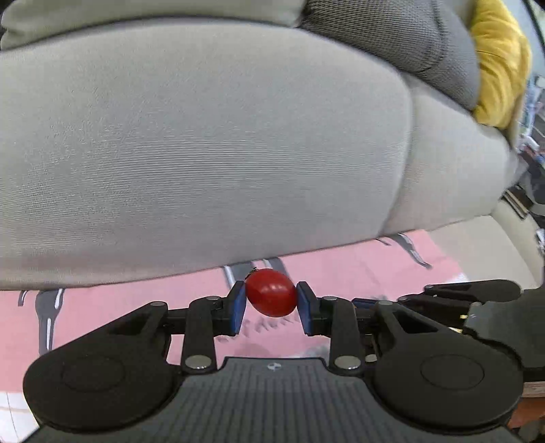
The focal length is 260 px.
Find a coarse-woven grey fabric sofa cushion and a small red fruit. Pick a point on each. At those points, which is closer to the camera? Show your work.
Coarse-woven grey fabric sofa cushion: pixel (237, 142), depth ~ 25.5 cm
Small red fruit: pixel (271, 292), depth ~ 13.9 cm
Comparison: 13.9 < 25.5
Closer: small red fruit
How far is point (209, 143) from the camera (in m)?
0.244
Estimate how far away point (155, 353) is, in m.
0.059
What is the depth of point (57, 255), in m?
0.219
